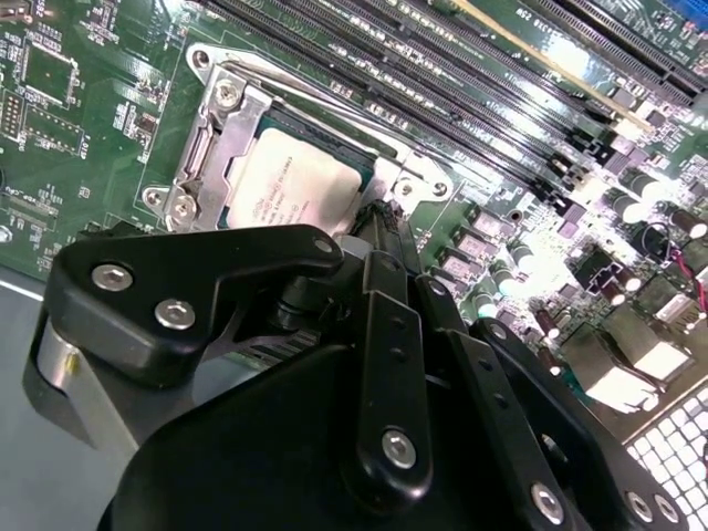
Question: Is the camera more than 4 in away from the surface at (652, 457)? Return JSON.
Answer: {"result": true}

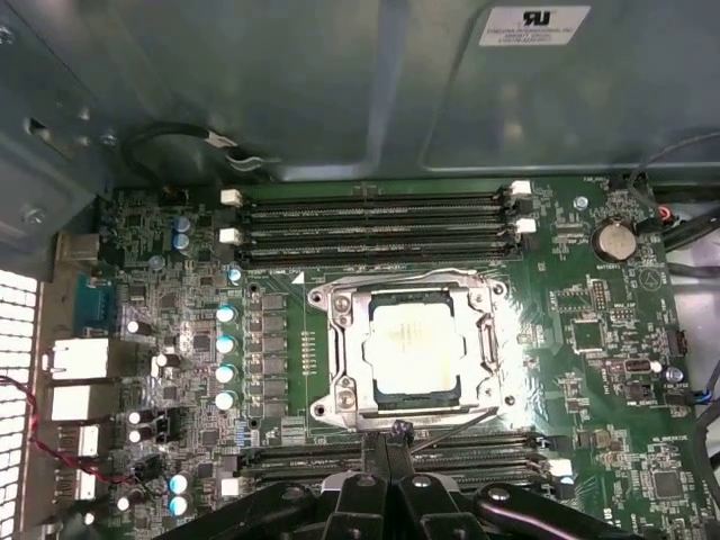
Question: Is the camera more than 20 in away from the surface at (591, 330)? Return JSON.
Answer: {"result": false}

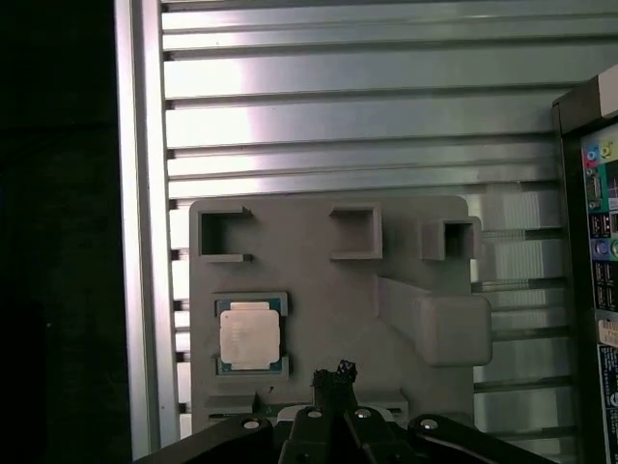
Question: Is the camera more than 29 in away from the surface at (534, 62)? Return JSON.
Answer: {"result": false}

